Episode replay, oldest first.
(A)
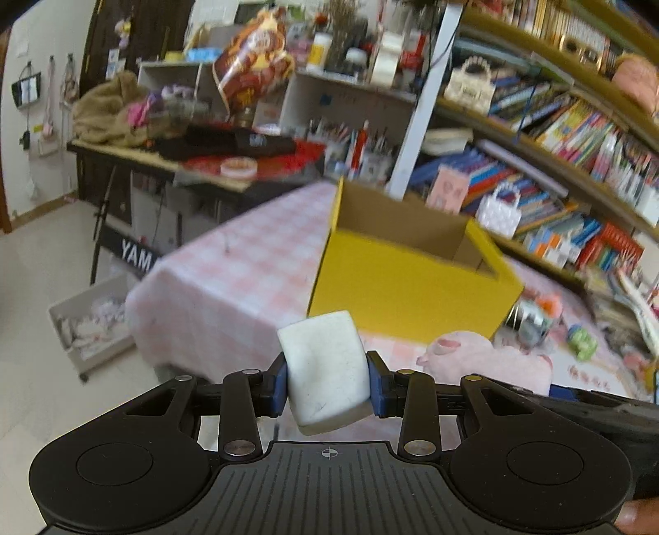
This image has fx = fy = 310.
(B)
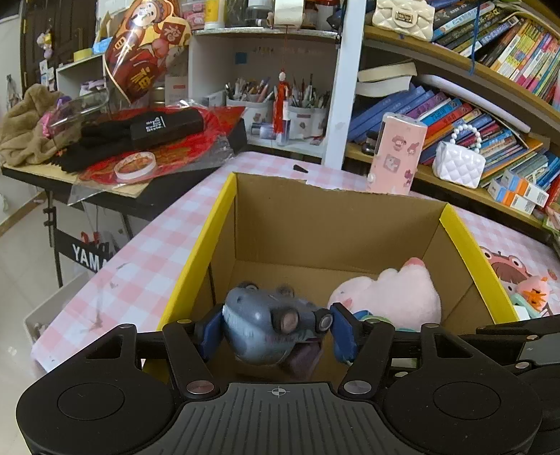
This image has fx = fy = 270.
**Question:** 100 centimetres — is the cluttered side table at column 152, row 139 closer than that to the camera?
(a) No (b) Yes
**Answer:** b

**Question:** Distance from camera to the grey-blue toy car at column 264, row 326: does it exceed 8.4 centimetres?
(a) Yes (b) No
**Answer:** a

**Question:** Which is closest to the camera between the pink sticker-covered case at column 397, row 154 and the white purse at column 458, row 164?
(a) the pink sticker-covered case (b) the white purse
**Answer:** a

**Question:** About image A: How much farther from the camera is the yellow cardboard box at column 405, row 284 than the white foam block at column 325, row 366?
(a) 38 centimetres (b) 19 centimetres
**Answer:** b

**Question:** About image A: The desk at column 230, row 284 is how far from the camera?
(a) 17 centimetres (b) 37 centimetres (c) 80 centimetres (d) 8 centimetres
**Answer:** b

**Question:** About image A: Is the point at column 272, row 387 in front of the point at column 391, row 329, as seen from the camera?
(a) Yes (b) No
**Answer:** a

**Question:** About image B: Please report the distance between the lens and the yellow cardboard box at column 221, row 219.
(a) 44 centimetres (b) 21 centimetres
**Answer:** b

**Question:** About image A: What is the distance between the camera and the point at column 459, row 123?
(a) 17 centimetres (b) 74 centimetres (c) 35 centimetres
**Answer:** b

